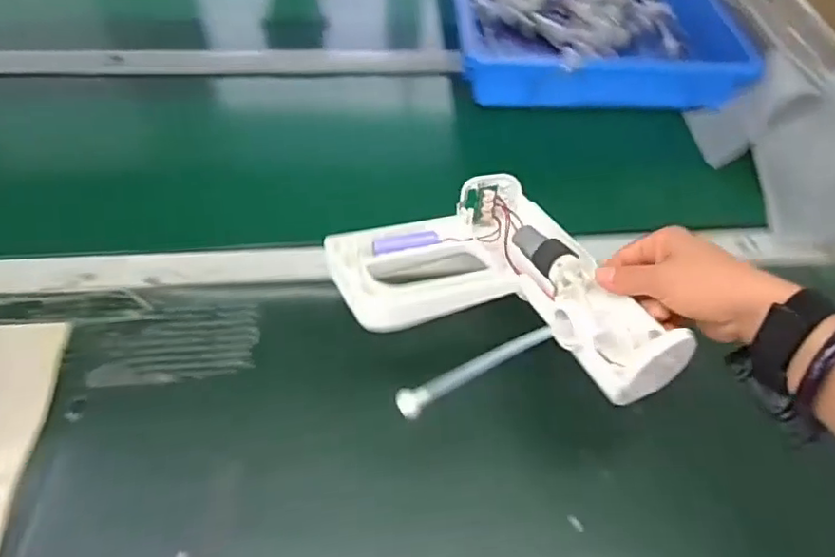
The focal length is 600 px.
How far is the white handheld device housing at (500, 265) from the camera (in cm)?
42.6
